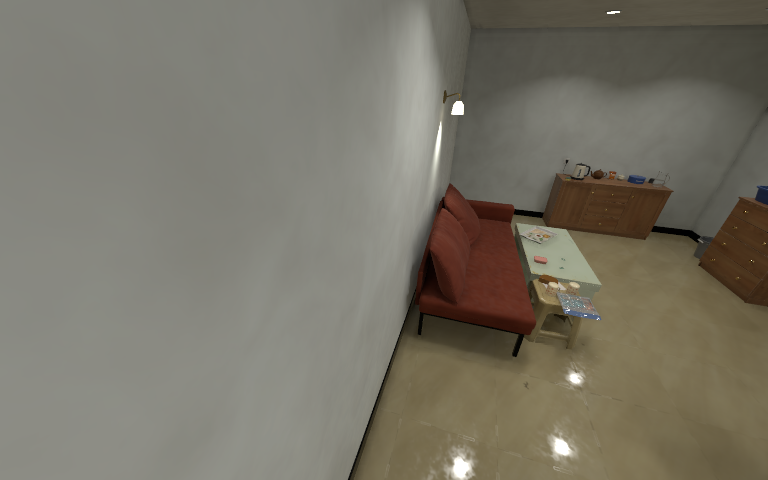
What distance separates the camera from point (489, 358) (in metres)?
2.375

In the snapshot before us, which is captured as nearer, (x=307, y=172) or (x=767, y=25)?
(x=307, y=172)

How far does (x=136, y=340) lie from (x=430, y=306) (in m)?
2.098

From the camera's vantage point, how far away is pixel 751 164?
12.167ft

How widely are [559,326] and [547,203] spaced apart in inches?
109.35

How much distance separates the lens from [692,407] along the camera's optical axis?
2.051 metres

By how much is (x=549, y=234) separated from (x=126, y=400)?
3905mm

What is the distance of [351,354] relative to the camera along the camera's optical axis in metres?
1.217

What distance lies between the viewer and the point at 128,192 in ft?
1.036

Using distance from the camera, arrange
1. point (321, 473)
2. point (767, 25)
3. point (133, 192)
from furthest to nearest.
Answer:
point (767, 25)
point (321, 473)
point (133, 192)

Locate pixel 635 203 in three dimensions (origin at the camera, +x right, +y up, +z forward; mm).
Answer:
(3673, 533, 4150)

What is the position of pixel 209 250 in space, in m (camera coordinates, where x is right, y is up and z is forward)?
(-0.265, -0.016, 0.432)

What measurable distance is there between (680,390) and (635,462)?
0.867m

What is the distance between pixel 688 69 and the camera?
3663mm

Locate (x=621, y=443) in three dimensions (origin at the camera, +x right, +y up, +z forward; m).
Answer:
(1.528, -1.309, 1.829)

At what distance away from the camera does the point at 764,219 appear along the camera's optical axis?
9.906 feet

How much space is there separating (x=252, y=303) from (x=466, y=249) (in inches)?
92.39

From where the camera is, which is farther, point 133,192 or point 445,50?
point 445,50

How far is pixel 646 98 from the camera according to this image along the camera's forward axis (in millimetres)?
3902

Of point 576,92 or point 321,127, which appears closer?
point 321,127

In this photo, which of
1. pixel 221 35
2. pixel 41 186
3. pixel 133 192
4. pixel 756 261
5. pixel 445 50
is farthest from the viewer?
pixel 756 261

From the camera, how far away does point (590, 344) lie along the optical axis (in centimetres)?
253.5

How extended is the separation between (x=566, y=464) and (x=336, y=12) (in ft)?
8.129
